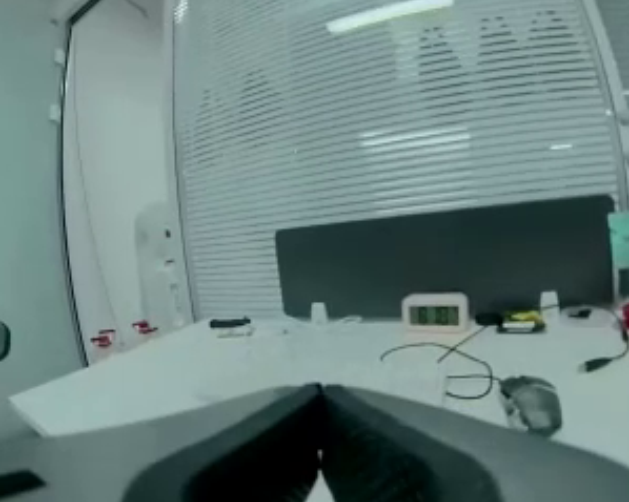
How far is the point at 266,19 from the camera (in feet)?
2.782

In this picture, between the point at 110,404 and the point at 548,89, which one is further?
the point at 548,89

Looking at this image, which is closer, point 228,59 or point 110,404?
point 110,404

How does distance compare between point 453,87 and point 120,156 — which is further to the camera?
point 120,156

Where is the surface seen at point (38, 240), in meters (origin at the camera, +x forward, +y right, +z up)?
(1.275, -1.341, 0.032)

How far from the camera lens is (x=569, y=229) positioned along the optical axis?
550 millimetres

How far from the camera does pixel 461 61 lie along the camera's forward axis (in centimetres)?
65.2

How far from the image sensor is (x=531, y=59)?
1.916 feet

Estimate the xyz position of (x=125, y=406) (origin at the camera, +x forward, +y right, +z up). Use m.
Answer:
(0.454, -0.309, -0.257)

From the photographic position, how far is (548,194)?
609mm

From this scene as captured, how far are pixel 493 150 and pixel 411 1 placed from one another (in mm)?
462

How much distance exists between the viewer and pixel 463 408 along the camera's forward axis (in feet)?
1.204

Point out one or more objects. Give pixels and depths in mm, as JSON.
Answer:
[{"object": "mouse", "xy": [535, 406], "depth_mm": 291}]

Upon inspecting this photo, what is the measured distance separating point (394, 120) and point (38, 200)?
165.2 cm

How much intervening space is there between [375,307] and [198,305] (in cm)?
60.8

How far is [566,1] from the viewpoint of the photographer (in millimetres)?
519

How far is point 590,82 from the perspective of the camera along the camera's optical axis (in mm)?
533

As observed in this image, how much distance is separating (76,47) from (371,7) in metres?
2.064
